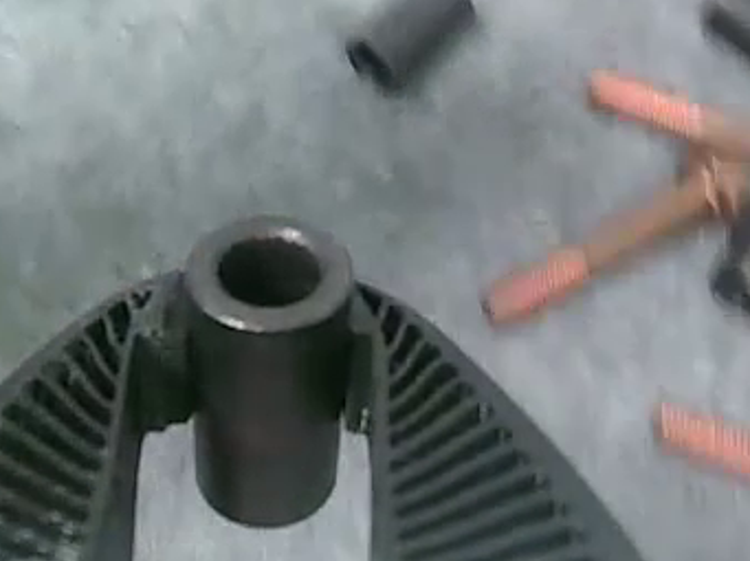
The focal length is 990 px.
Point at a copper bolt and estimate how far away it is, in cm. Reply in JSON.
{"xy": [713, 188], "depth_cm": 25.0}
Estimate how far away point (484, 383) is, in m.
0.11
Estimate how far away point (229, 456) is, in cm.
12.5
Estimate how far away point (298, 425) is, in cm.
12.0
